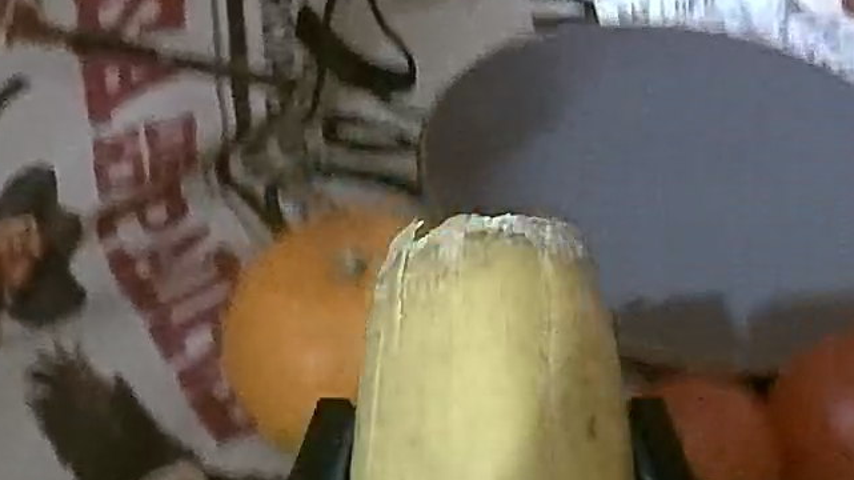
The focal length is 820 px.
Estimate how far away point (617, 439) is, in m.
0.098
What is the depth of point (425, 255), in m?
0.116
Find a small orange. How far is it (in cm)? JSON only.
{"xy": [296, 318], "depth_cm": 17.9}
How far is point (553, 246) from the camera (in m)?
0.117
